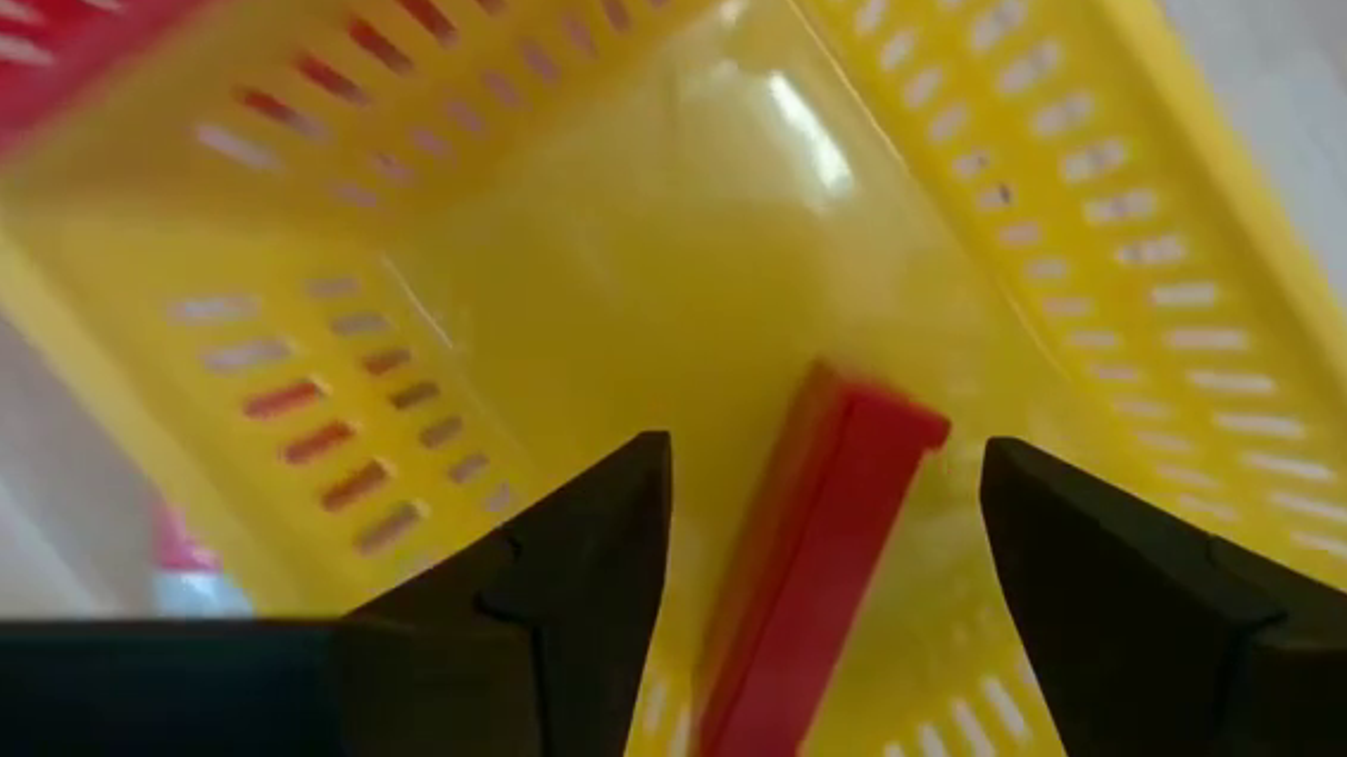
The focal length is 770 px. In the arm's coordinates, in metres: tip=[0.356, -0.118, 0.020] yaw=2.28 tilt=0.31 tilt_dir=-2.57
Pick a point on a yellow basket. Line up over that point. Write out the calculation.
Yellow basket: at (562, 163)
Spot straight below the gripper: (832, 465)
Error right in the image ≈ -0.043 m
Error up in the image ≈ 0.046 m
Image right, in the arm's axes = (cos(yaw), sin(yaw)) = (cos(2.28), sin(2.28)) = (-0.651, 0.759)
Image up, in the arm's axes = (-sin(yaw), cos(yaw)) = (-0.759, -0.651)
Move = error right × image right + error up × image up = -0.043 × (-0.651, 0.759) + 0.046 × (-0.759, -0.651) = (-0.007, -0.063) m
Target = tip + move = (0.356, -0.118) + (-0.007, -0.063) = (0.349, -0.181) m
Distance to move = √((-0.007)² + (-0.063)²) = 0.063 m
Lined up to begin with (within 0.02 m)? 0.063 ≥ 0.02, so no
